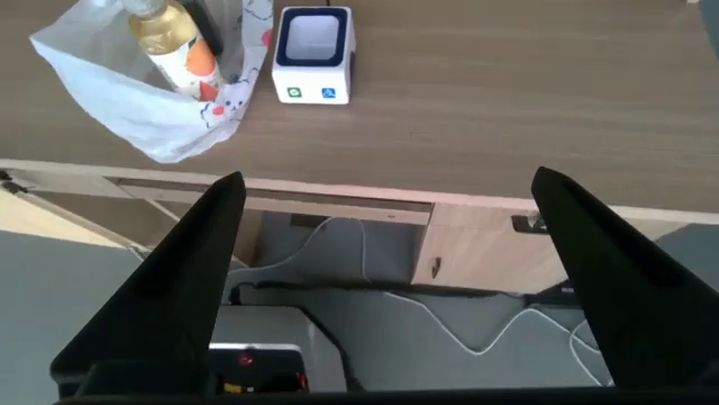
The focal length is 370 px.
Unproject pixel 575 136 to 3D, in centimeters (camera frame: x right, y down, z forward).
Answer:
(27.2, -8.2, 45.4)

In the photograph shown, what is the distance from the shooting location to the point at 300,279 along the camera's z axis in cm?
111.8

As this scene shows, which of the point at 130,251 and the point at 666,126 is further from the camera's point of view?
the point at 130,251

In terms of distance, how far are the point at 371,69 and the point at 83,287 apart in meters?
1.208

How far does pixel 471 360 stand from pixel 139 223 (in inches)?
39.58

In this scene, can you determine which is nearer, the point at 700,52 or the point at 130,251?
the point at 700,52

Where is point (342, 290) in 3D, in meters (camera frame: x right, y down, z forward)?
(-0.048, 0.266, 1.104)

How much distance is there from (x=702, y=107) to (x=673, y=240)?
89.4 cm

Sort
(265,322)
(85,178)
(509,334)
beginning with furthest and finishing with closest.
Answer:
(509,334) → (265,322) → (85,178)

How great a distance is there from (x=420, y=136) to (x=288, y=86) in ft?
0.597

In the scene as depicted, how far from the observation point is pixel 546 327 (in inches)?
41.10

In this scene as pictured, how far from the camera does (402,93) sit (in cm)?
49.6

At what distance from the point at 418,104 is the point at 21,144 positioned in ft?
1.813

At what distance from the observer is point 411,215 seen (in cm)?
54.4

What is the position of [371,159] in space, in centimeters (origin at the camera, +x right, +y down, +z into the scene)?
(1.6, -5.4, 45.7)

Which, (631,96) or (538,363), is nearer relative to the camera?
(631,96)

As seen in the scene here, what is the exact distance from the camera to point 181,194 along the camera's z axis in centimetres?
58.3

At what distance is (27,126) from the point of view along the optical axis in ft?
1.712

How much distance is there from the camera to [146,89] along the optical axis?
0.405 meters

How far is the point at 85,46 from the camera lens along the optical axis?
47.0cm

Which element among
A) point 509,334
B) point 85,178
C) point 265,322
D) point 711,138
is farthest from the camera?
point 509,334

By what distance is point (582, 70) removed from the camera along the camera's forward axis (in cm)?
49.6

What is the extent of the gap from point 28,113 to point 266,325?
1.939 feet
